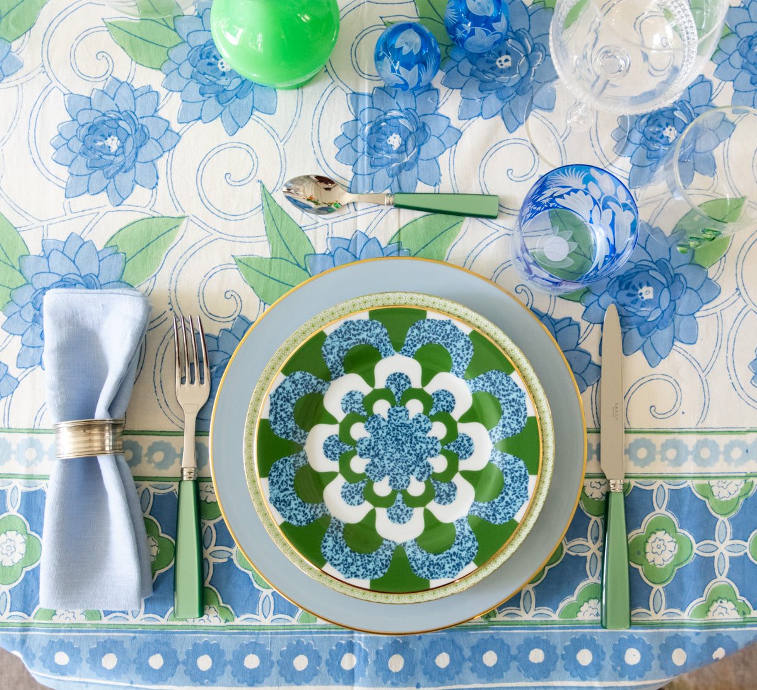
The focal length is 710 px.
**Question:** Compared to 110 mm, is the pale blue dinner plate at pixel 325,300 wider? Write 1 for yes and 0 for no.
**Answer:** 1

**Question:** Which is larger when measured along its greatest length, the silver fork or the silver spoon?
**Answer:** The silver fork

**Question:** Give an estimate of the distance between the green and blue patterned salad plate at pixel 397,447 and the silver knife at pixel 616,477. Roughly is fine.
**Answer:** 165 mm

